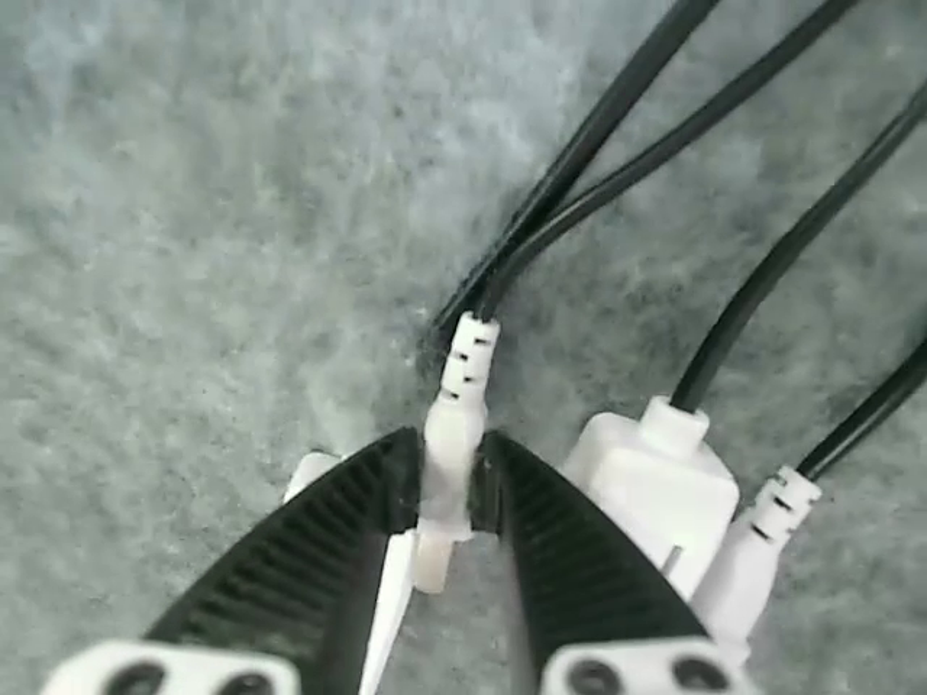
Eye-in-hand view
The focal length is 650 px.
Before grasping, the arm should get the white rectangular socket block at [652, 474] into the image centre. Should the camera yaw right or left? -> right
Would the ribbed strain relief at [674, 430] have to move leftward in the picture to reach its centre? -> yes
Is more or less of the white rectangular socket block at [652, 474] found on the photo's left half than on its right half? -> less
